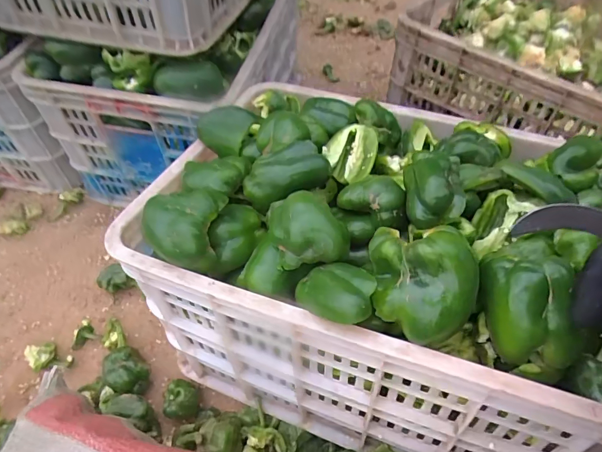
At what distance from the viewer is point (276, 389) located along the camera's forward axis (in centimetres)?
52.3

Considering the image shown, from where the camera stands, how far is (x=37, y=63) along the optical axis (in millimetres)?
651

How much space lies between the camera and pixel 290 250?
1.242 feet

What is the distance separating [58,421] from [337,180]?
0.400 metres

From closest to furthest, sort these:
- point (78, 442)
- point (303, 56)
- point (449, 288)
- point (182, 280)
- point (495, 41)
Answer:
1. point (449, 288)
2. point (182, 280)
3. point (78, 442)
4. point (495, 41)
5. point (303, 56)

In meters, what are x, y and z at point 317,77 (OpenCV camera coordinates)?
(0.048, -0.437, 1.250)

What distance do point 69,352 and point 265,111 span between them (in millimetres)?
498

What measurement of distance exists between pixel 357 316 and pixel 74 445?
329 mm

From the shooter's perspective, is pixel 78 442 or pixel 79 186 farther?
pixel 79 186

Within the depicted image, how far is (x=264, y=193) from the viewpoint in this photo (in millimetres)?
433

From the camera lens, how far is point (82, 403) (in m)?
0.497

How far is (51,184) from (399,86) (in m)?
0.737

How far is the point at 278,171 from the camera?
429 mm

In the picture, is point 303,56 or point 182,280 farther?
point 303,56

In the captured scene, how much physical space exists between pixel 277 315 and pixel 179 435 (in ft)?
1.148

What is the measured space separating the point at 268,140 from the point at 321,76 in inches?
32.89

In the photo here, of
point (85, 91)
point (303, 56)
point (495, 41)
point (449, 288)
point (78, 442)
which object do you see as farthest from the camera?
point (303, 56)

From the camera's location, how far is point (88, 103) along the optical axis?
2.131 ft

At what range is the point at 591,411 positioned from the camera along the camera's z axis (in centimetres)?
29.7

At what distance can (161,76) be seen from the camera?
0.616 metres

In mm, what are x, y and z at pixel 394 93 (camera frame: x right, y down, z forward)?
(178, -250, 802)

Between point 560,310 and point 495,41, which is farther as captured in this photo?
point 495,41

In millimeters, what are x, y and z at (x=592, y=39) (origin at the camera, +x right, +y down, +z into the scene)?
(532, -340, 774)
